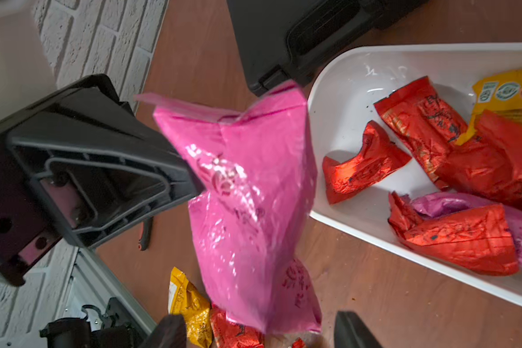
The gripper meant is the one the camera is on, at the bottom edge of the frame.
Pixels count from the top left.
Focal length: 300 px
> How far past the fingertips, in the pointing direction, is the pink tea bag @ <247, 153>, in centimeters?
around 2.4cm
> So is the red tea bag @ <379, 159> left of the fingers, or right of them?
right
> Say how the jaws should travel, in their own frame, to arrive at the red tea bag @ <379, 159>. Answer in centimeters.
right 11.2cm / down 4.2cm / forward 20.3cm
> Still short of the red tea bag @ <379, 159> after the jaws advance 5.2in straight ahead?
yes
